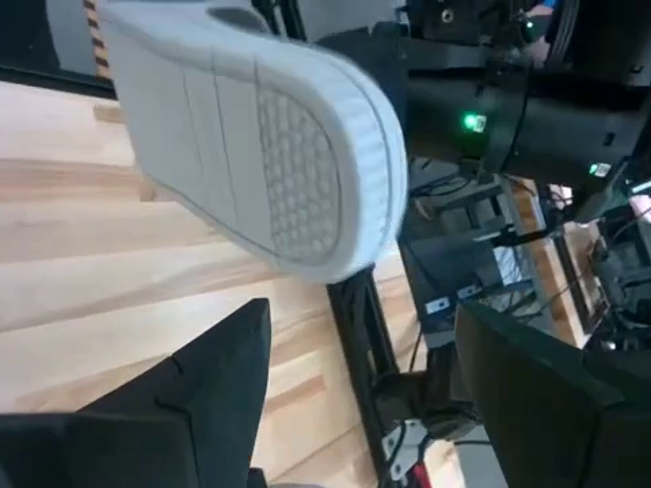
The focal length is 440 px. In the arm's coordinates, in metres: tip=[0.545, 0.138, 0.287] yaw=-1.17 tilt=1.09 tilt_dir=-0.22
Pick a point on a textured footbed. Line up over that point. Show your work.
Textured footbed: at (263, 126)
Spot straight below the gripper: (17, 395)
Gap right in the picture ≈ -0.015 m (as if seen from straight overhead; perspective puts the point's pixel right of the landing spot)
Gap up in the picture ≈ 0.068 m
Picture right, in the arm's axes = (cos(yaw), sin(yaw)) = (cos(-1.17), sin(-1.17)) = (0.390, -0.921)
Picture up, in the arm's axes = (-sin(yaw), cos(yaw)) = (0.921, 0.390)
Move = gap right * picture right + gap up * picture up = -0.015 * (0.390, -0.921) + 0.068 * (0.921, 0.390) = (0.057, 0.040) m
Goal = tip + move = (0.545, 0.138) + (0.057, 0.040) = (0.602, 0.178) m
Length of the move = sqrt(0.057^2 + 0.040^2) = 0.070 m
Lined up before moving (within 0.02 m)? 0.070 >= 0.02, so no
